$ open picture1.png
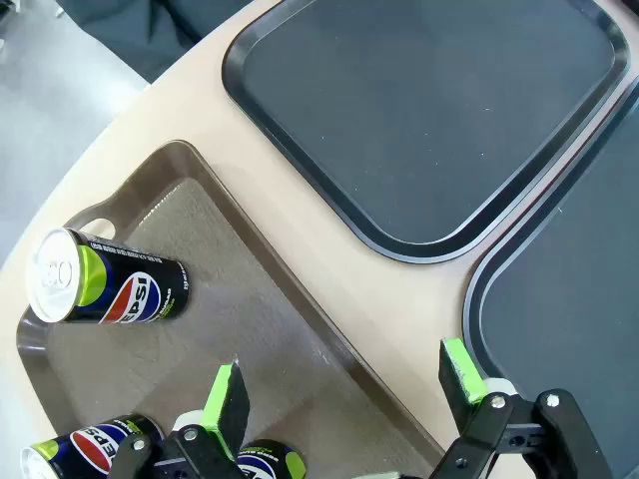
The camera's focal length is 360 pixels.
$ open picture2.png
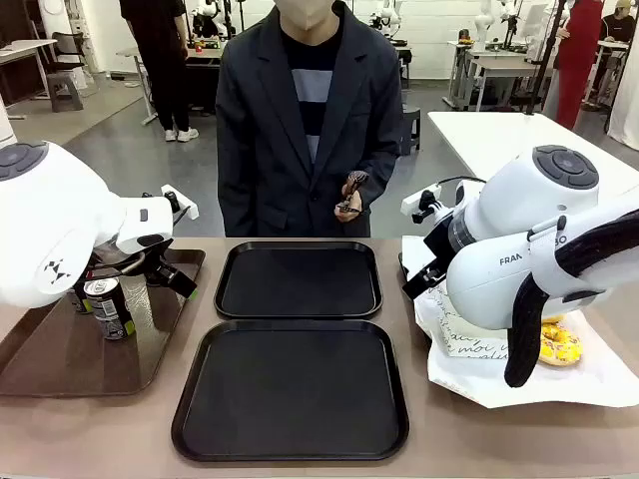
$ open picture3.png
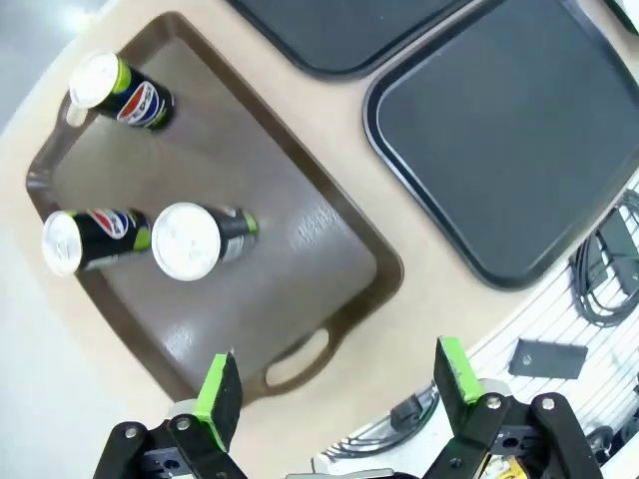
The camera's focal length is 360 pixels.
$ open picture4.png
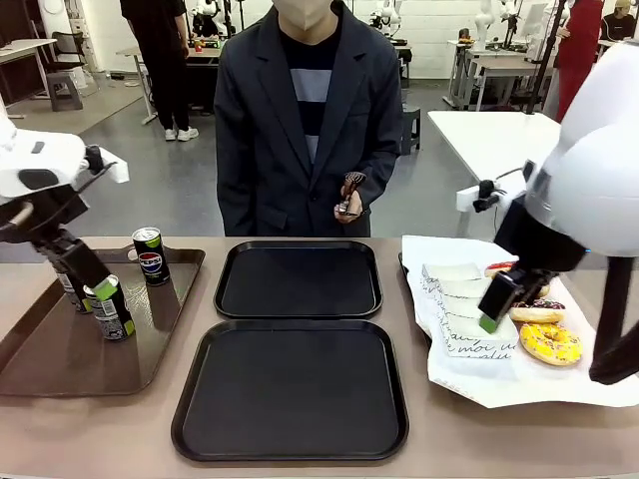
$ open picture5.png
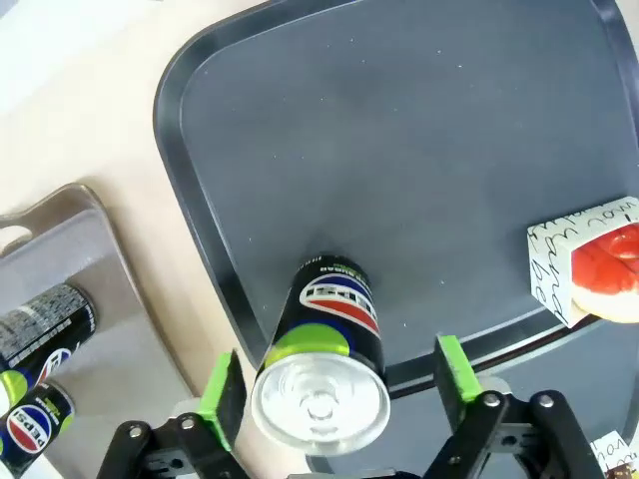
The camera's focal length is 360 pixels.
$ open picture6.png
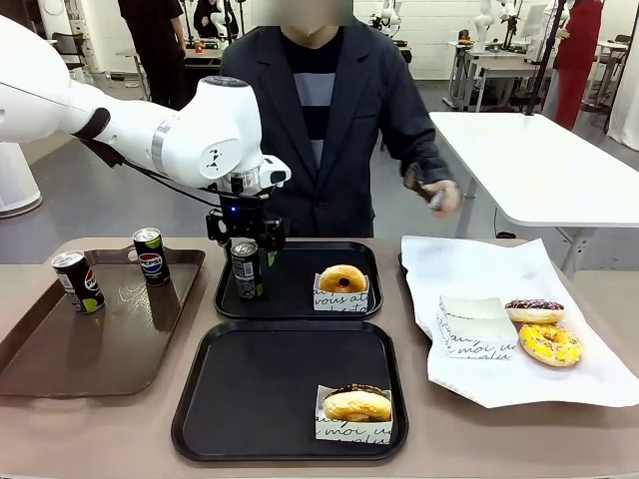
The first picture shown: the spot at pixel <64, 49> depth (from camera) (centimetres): 118.6
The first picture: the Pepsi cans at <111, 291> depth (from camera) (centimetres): 17.1
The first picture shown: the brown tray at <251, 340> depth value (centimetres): 24.8
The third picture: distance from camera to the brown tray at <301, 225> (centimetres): 34.9
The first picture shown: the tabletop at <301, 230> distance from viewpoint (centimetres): 25.6
